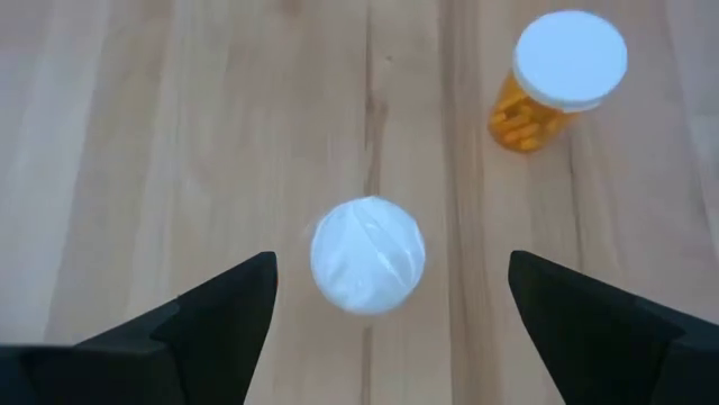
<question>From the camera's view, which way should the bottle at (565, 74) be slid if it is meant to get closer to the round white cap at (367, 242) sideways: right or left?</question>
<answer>Left</answer>
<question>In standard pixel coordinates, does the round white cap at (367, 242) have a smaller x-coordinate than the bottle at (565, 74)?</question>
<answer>Yes</answer>
